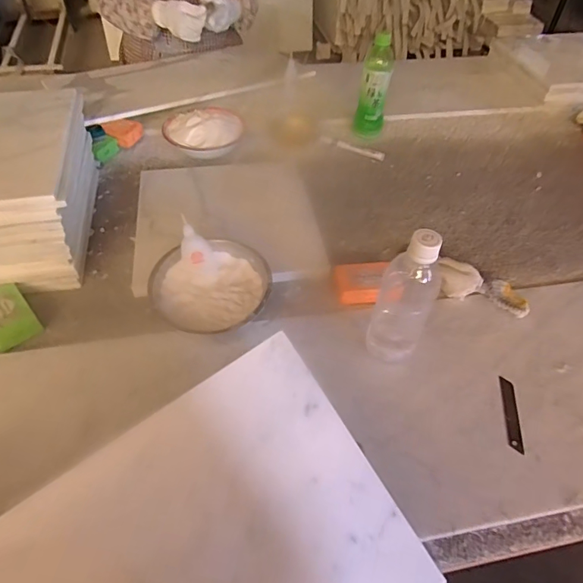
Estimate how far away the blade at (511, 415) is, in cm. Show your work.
Edge pixels: (505, 378), (516, 451)
Physical span ≈ 9.3 cm
Span in pixels = √((516 − 505)² + (451 − 378)²) = 74 px
Focal length ≈ 440 px
Distance = focal length × physical span / span in pixels = 440 × 9.3 / 74 = 55.3 cm
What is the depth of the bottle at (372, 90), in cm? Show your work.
Edge pixels: (385, 30), (365, 137)
Physical span ≈ 22.3 cm
Span in pixels = √((385 − 365)² + (137 − 30)²) = 109 px
Distance = focal length × physical span / span in pixels = 440 × 22.3 / 109 = 90.0 cm
